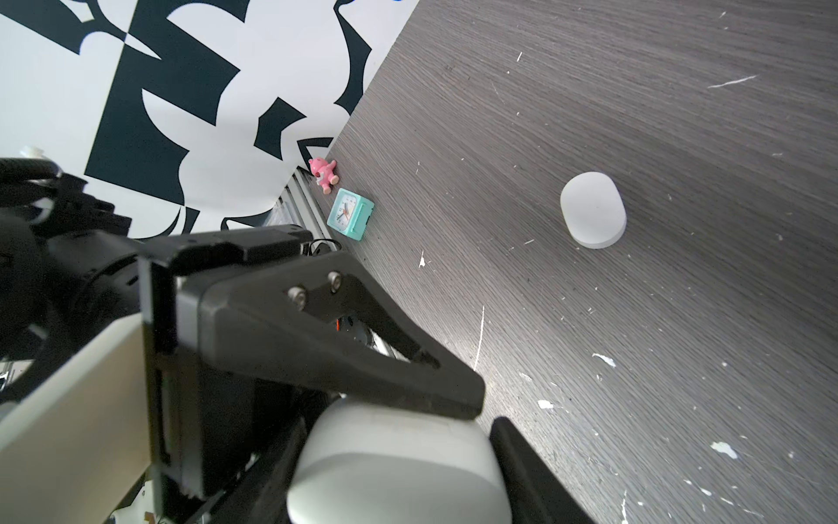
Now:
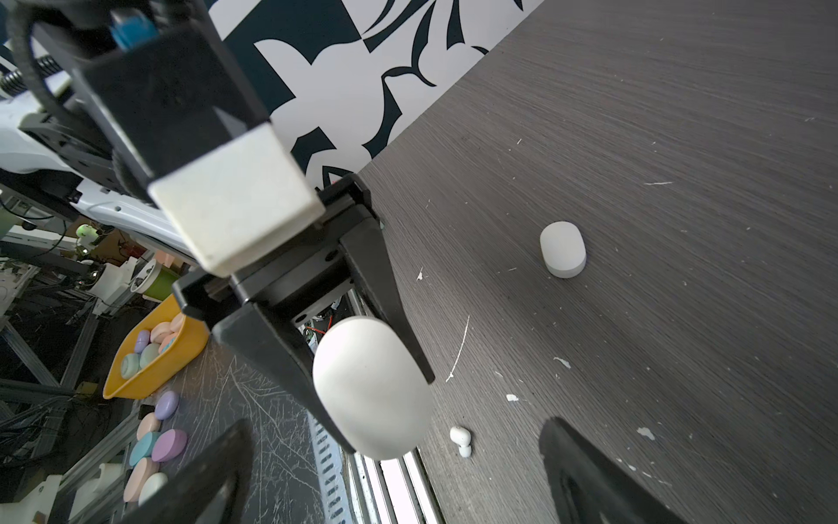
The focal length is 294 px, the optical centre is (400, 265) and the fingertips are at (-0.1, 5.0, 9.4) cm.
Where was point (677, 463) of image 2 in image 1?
[771, 489]
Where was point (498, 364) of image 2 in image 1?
[524, 365]
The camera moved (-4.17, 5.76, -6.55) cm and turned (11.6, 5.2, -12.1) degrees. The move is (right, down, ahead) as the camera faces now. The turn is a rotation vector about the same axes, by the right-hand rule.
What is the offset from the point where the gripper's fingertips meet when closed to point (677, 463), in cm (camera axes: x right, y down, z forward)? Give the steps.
Match in image 1: (771, 489)
Lens distortion: small
With the camera's turn undone = (771, 489) rotated by (-11.6, -5.2, 12.1) degrees = (715, 654)
Parallax in y = 654 − 463 = 191 px
Pixels from centre = 654 − 265 = 389 px
Depth = (focal length × move down − pixels from centre × move ahead) / parallax = (294 × 5.76 − 389 × (-6.55)) / 191 = (1693.44 − (-2547.95)) / 191 = 4241.39 / 191 = 22.2 cm
Right of the camera ≈ 21.1 cm
Down from the camera ≈ 14.1 cm
Offset = (right, down, depth) − fingertips = (21.1, 14.1, 22.2) − (-0.1, 5.0, 9.4) = (21.2, 9.1, 12.8) cm
Is that point where the fingertips would close? no
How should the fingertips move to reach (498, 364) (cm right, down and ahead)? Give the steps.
Match in image 1: (524, 365)
Lens distortion: small
With the camera's turn undone = (524, 365) rotated by (-11.6, -5.2, 12.1) degrees = (473, 456)
Parallax in y = 456 − 364 = 92 px
Pixels from centre = 456 − 265 = 191 px
Depth = (focal length × move down − pixels from centre × move ahead) / parallax = (294 × 5.76 − 191 × (-6.55)) / 92 = (1693.44 − (-1251.05)) / 92 = 2944.49 / 92 = 32.0 cm
Right of the camera ≈ 10.7 cm
Down from the camera ≈ 10.2 cm
Offset = (right, down, depth) − fingertips = (10.7, 10.2, 32.0) − (-0.1, 5.0, 9.4) = (10.8, 5.2, 22.6) cm
Is that point where the fingertips would close? no
